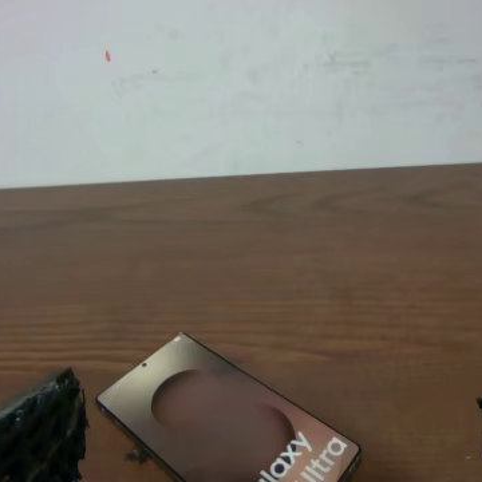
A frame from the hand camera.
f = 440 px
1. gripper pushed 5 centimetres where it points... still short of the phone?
yes
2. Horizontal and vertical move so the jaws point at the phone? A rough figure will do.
left: 5 centimetres / down: 15 centimetres
